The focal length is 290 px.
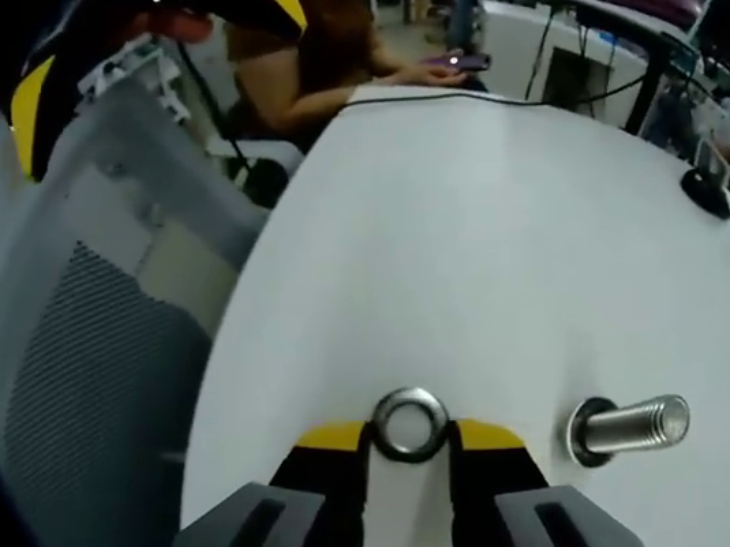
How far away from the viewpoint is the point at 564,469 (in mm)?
90

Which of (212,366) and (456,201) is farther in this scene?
(456,201)

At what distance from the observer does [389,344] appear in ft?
0.470

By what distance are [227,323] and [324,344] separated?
2.68 inches

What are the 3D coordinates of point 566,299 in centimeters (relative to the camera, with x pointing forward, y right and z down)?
(13.8, 11.6, 1.3)

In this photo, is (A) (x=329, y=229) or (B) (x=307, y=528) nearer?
(B) (x=307, y=528)

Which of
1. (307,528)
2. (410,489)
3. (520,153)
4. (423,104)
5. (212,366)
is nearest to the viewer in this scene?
(307,528)

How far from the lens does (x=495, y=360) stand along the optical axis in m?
0.129

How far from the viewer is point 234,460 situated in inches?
4.75

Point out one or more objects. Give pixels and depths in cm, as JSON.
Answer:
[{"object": "bolt", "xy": [629, 427], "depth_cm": 5.7}]

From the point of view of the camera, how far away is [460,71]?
395mm

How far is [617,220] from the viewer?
162 mm

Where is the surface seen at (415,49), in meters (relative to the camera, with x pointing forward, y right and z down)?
(2.616, 0.484, -2.649)

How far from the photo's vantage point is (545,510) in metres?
0.039

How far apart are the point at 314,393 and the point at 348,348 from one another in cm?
2.9

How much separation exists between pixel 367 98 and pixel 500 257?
10.02 inches

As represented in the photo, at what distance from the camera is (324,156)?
242mm

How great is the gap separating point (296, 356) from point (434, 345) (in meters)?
0.073
